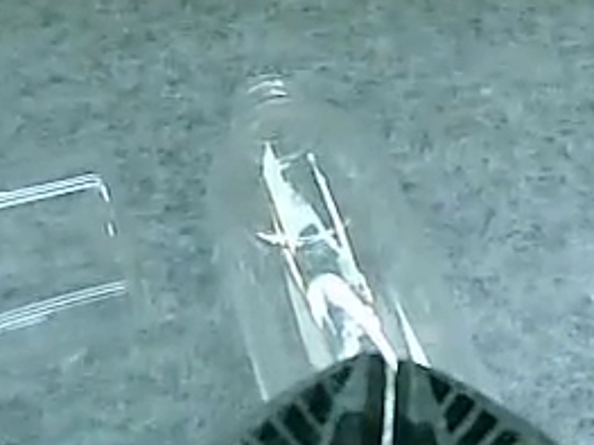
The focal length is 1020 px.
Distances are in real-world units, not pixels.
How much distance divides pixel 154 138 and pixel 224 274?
0.167 ft

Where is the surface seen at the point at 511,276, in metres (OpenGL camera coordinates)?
(0.050, -0.013, -0.236)

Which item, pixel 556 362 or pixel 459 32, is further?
pixel 459 32

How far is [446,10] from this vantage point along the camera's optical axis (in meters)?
0.305

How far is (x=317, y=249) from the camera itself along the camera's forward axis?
237 mm

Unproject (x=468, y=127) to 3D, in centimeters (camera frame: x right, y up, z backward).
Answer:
(4.6, 2.6, -27.0)

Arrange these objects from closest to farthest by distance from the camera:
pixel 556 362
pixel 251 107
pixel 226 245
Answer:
pixel 556 362 < pixel 226 245 < pixel 251 107

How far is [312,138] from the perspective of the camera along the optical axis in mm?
271

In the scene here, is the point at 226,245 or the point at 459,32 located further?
the point at 459,32

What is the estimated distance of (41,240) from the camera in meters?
0.255

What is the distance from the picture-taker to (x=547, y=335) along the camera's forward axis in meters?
0.224

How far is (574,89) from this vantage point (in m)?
0.277

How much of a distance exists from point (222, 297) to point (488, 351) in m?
0.062

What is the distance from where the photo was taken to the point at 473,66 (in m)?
0.287

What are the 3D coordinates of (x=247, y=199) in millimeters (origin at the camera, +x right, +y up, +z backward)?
(-12, 6, -257)

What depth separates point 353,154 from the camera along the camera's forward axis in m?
0.267

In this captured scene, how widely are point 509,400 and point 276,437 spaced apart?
108 millimetres

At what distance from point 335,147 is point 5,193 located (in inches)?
3.21

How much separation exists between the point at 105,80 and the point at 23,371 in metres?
0.095

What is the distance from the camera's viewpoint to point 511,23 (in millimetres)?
298

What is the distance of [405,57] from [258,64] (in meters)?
0.042

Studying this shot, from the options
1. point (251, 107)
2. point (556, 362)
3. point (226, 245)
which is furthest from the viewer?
point (251, 107)
